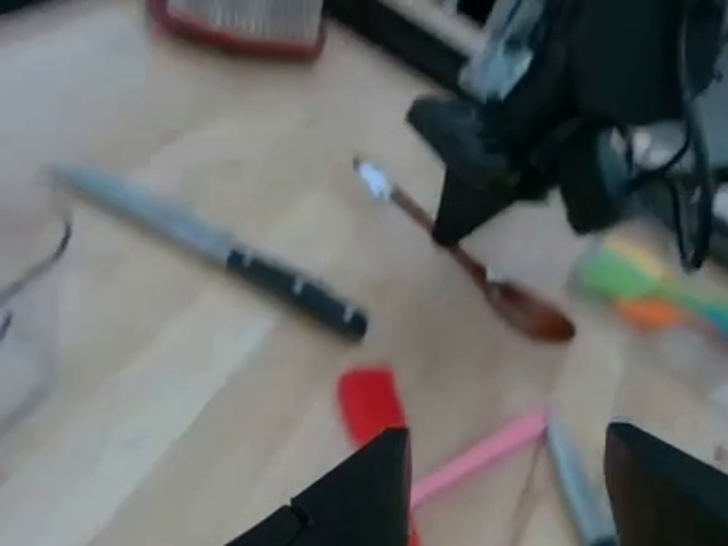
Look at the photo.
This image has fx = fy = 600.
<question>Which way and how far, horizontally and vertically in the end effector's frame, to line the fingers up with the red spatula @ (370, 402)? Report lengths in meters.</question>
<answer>0.058 m left, 0.105 m down.</answer>
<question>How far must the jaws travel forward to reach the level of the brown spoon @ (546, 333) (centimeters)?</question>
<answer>34.5 cm.</answer>
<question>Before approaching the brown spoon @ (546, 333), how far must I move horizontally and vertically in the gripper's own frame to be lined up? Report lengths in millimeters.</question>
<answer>66 mm right, 99 mm down.</answer>
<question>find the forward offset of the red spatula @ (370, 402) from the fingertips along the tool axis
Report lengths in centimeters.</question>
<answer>23.6 cm.</answer>
